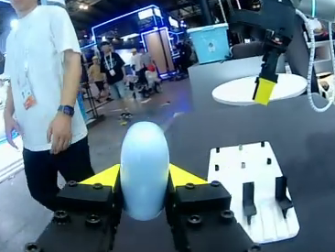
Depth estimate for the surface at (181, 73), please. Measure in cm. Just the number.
545.4
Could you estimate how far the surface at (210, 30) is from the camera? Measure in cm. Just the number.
145.0
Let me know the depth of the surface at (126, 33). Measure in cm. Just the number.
559.8
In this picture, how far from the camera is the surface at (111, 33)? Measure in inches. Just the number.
223.6
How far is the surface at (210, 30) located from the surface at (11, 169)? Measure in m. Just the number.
2.892
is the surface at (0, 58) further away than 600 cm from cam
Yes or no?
No
